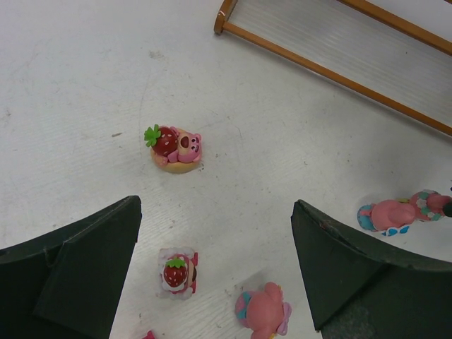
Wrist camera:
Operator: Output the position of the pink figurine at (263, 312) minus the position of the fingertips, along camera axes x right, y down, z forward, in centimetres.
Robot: [4.2, 11.9, 11.8]
